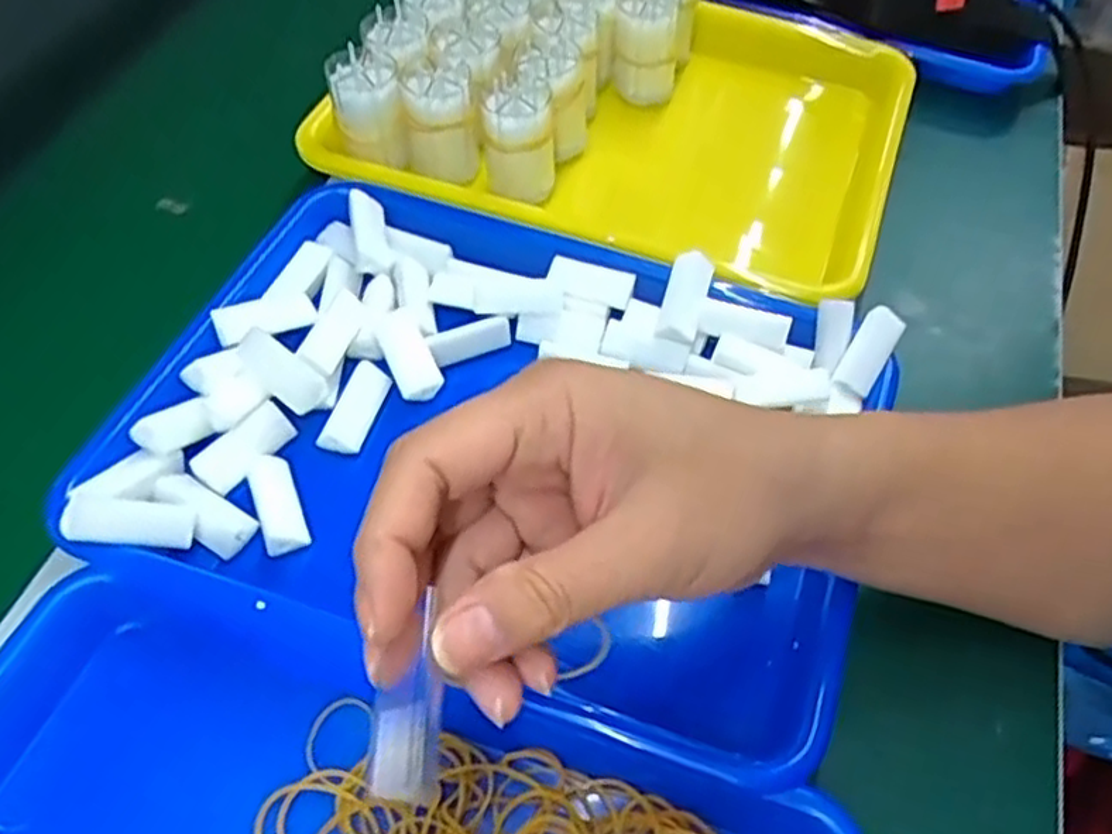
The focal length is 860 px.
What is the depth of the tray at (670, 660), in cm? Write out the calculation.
Edges: (59, 476), (829, 742)
True size ≈ 38.7 cm
Size in the image = √((829 - 59)² + (742 - 476)²) = 815 px
Depth = focal length × true size / size in the image = 860 × 38.7 / 815 = 40.8 cm
